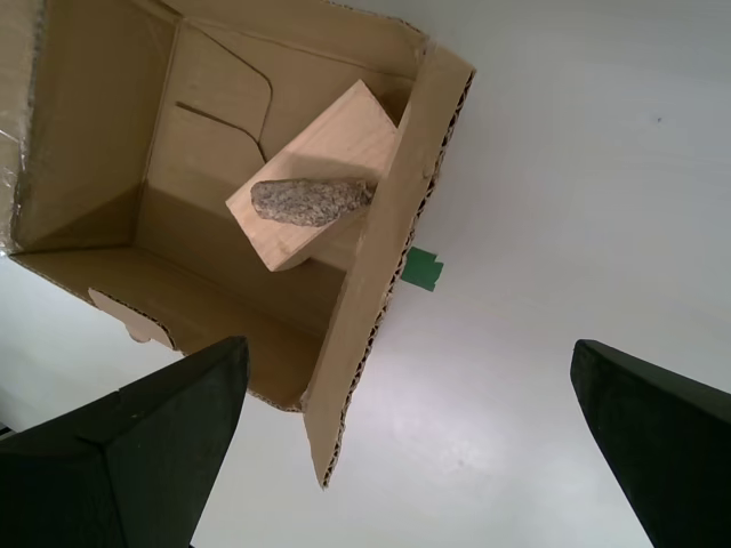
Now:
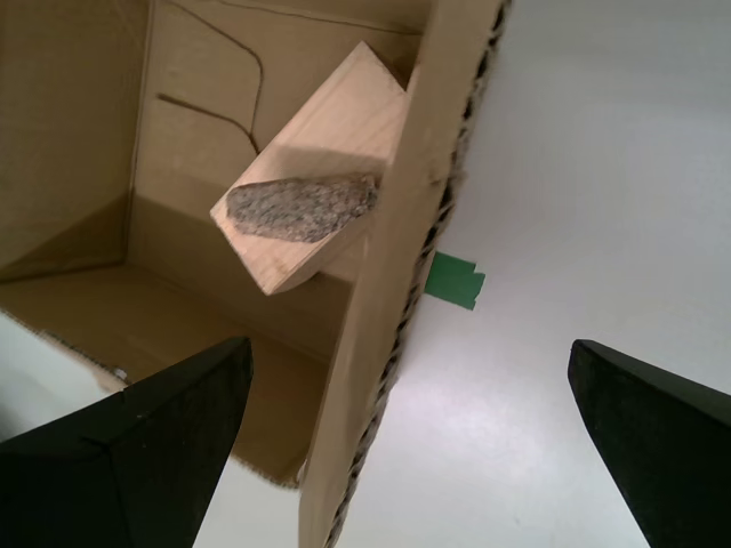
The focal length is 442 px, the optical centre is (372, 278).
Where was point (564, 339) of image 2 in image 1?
[502, 316]
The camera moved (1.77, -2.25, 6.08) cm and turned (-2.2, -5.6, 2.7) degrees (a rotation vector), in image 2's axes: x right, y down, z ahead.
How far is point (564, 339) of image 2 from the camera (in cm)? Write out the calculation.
In image 1: (502, 316)
Lens distortion: small
With the camera's turn undone = (502, 316) rotated by (2.2, 5.6, -2.7) degrees = (551, 293)
Disparity in y = 293 - 339 = -46 px
Pixels from centre = 293 - 278 = 15 px
Depth = (focal length * move down - pixels from centre * move ahead) / disparity = (442 * (-2.25) - 15 * 6.08) / (-46) = (-994.5 - 91.2) / (-46) = -1085.7 / (-46) = 23.6 cm
